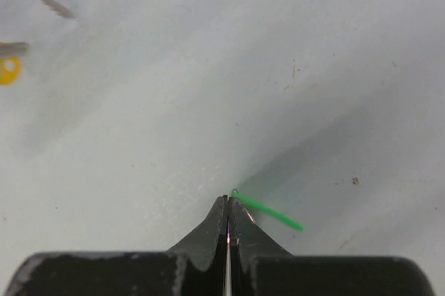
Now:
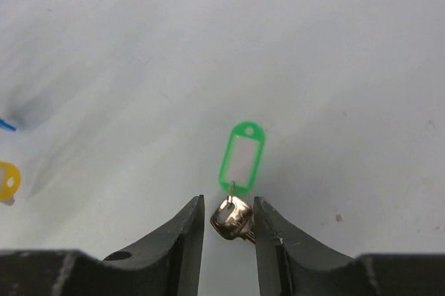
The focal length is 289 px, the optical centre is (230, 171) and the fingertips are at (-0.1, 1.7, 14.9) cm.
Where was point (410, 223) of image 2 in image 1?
[430, 199]
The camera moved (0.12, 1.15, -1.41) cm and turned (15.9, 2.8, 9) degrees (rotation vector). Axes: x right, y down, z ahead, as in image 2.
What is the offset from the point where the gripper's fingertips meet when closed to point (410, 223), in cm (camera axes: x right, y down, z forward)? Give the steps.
Match in image 1: (430, 199)
Lens distortion: small
With the camera's turn undone = (430, 199) rotated by (-15.9, -2.8, -9) degrees = (428, 249)
Shift in y = 249 - 223 = 26 px
Pixels from centre = 249 - 171 = 78 px
Depth = (focal length · move down - pixels from centre · move ahead) / shift = (289 · 1.15 - 78 · (-1.41)) / 26 = (332.35 - (-109.98)) / 26 = 442.33 / 26 = 17.0 cm
Right of the camera ≈ 10.8 cm
Down from the camera ≈ 3.1 cm
From the fingertips = (right, down, depth) - fingertips = (10.8, 3.1, 17.0) - (-0.1, 1.7, 14.9) = (10.9, 1.4, 2.1) cm
Between the fingers? no
